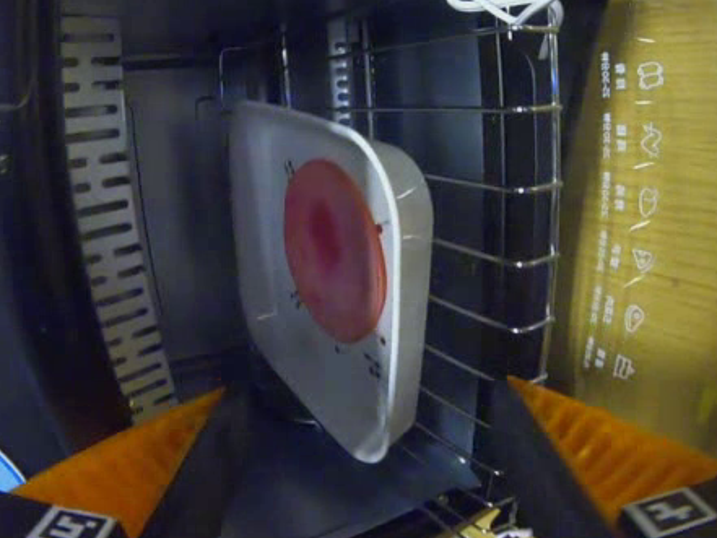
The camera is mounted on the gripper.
- What's the depth to the spot at [709, 49]?
- 5.0 in
- Where along the depth axis is the spot at [579, 251], counting from the camera?
- 7.5 in
- The spot at [659, 117] and the spot at [610, 234]: which is further from the camera?
- the spot at [610, 234]
- What's the straight distance from the spot at [579, 251] over to the spot at [709, 49]?
- 3.9 in
- How far does the camera sit from the spot at [590, 49]?
- 6.2 in
- How far back from the lens is the spot at [708, 309]?
- 6.0 in
